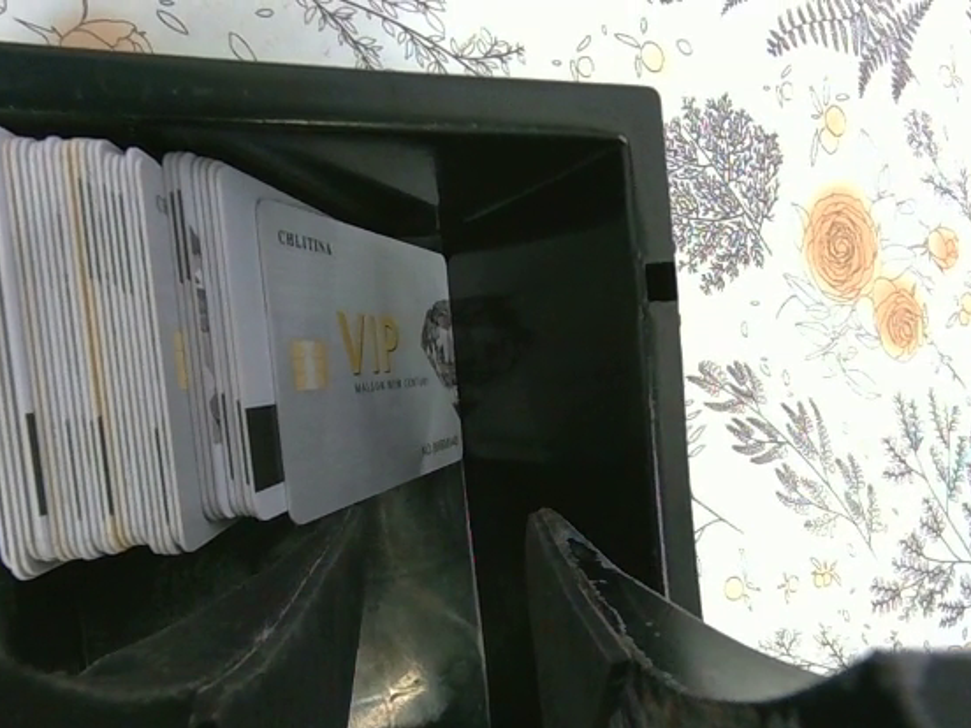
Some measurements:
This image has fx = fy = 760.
Q1. What is the fingertip distance to the pale grey VIP credit card located at (356,285)?
A1. 50 mm from the fingertips.

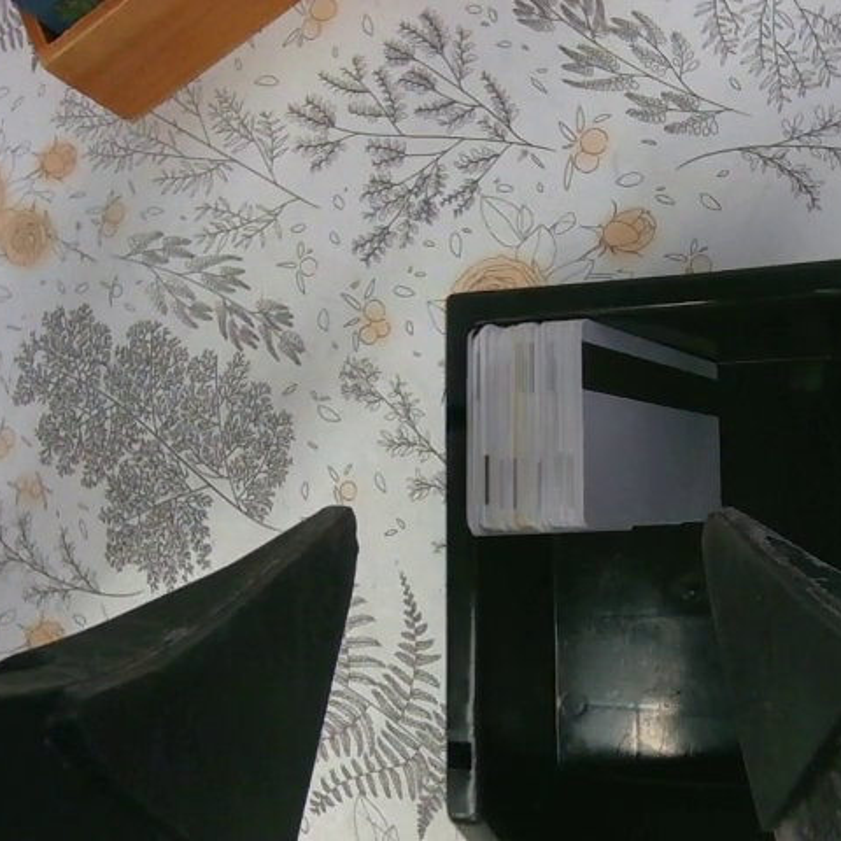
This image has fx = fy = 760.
Q2. What is the fingertip distance to the box located at (594,754)?
A2. 150 mm from the fingertips.

